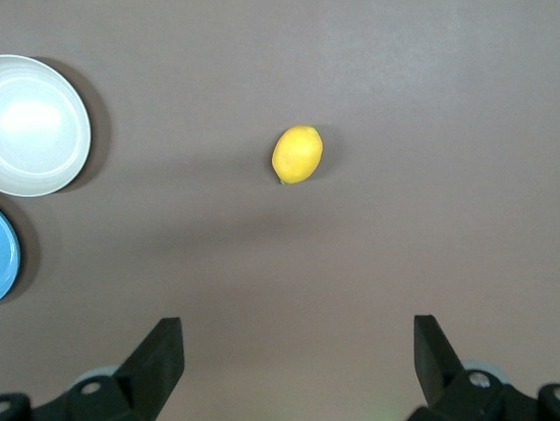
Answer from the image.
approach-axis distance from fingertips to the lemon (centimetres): 36.8
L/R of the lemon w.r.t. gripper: left
